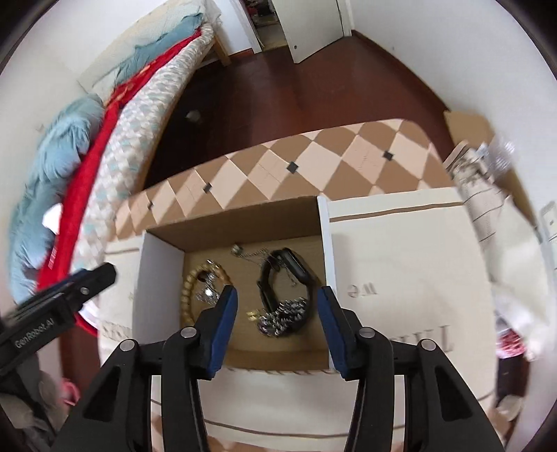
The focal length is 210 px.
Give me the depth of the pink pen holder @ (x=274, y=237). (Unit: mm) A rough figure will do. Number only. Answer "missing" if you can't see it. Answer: missing
